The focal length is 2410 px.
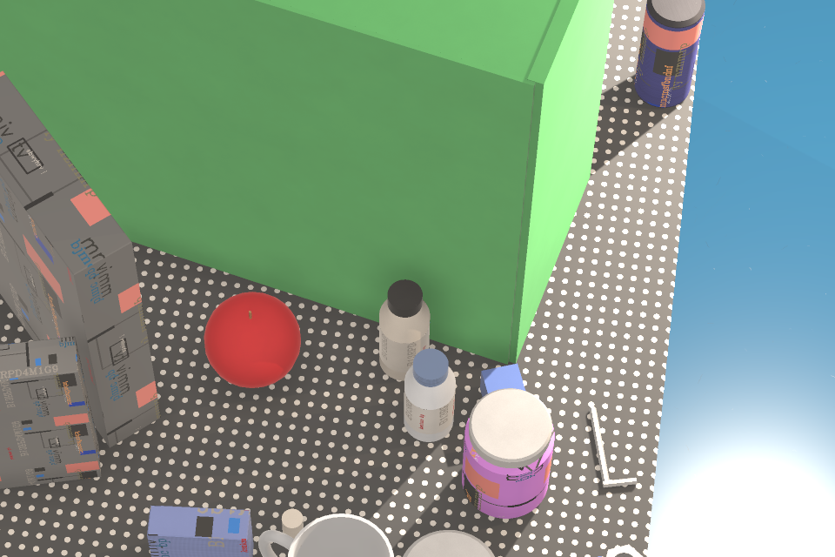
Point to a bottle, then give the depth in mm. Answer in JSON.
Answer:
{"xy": [429, 396], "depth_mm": 2036}

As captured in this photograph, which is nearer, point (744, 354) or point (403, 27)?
point (403, 27)

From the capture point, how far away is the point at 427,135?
188.2 cm

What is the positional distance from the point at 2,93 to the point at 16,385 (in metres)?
0.233

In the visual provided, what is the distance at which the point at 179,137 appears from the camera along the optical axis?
201.9cm

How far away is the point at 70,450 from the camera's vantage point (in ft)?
6.656

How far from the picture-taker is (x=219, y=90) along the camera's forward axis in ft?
6.349

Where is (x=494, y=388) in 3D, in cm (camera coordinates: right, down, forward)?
(6.7, 9.5, 209.2)

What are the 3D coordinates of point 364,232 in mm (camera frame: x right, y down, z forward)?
(-44, -39, 2040)

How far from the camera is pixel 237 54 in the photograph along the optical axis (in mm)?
1883

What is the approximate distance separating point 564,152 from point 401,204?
148mm

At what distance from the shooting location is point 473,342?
2.130 meters

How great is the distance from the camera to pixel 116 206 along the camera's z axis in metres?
2.157

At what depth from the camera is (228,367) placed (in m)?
2.076

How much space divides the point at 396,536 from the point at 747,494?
32.01 inches

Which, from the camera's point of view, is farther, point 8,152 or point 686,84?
point 686,84

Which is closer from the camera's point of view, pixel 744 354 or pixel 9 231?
pixel 9 231

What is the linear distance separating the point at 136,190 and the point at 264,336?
180mm

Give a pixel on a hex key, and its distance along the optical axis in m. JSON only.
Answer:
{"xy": [602, 456], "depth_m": 2.090}
